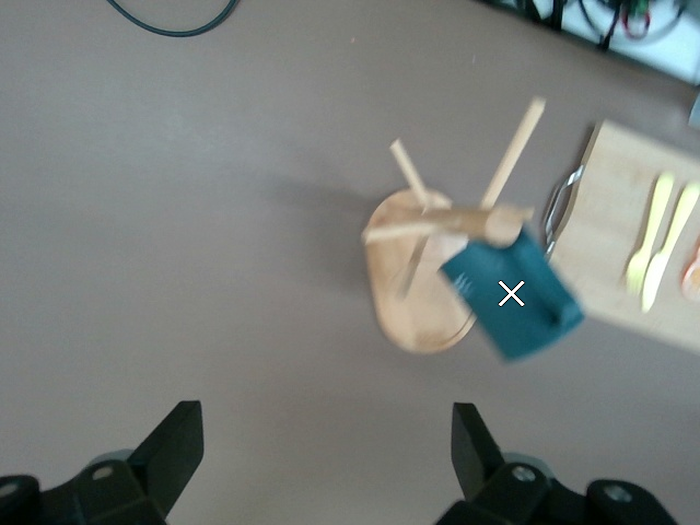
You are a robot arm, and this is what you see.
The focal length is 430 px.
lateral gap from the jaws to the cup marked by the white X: Right 5.1 in.
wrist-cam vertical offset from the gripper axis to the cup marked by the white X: Up 1.1 in.
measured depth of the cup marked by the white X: 12.5 in.
